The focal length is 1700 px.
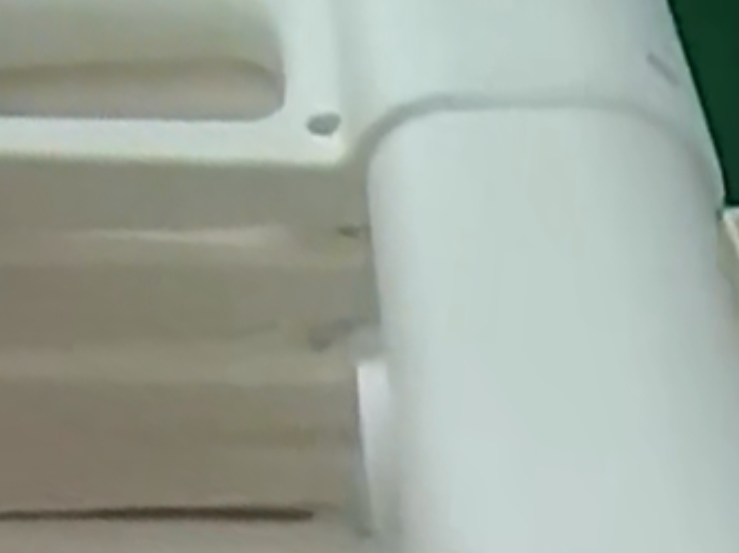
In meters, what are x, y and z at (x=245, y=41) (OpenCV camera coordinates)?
(-0.026, -0.048, 0.353)

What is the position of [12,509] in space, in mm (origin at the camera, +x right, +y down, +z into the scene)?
(-80, 52, 375)

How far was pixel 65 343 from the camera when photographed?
1.126ft

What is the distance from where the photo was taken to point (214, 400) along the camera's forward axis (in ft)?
1.171

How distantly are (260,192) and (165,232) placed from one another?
2.1 centimetres

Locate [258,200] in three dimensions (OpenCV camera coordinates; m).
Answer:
(-0.020, -0.014, 0.314)

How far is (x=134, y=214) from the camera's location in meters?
0.316

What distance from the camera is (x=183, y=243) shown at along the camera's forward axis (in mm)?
323

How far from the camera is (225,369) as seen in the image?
0.351 meters

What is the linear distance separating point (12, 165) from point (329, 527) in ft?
0.399

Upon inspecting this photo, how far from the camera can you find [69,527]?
14.92 inches

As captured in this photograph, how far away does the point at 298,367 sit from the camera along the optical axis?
0.351 m

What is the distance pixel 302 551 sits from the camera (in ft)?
1.267

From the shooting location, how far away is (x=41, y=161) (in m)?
0.305
